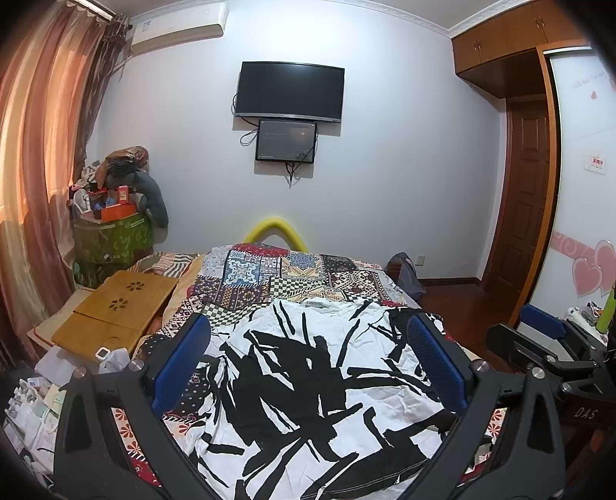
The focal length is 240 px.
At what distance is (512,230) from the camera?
1.635 m

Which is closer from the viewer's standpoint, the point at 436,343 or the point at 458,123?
the point at 436,343

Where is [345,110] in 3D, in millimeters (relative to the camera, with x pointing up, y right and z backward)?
(971, 261, -1458)

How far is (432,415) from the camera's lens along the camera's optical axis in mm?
249

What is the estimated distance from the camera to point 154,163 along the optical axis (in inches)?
56.09

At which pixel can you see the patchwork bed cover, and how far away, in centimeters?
(293, 277), 86.6 centimeters

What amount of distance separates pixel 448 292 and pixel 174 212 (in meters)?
2.437

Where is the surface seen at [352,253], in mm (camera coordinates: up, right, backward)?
(-42, 342, -1826)

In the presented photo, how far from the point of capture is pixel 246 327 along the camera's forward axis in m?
0.519

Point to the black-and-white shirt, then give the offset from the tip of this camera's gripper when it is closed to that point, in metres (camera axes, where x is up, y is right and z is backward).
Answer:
[308,385], offset (-0.183, 0.000, -0.200)

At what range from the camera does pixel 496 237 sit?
1790 mm

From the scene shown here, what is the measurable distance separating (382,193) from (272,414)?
1666 millimetres

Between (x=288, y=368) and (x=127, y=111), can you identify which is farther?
(x=127, y=111)

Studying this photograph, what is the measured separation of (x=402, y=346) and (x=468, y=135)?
6.721 ft

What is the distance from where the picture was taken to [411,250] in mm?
1875

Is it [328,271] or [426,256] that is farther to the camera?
[426,256]

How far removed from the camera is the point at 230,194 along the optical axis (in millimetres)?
1582

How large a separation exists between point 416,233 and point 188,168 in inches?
73.08

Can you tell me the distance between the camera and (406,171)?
1.645 metres
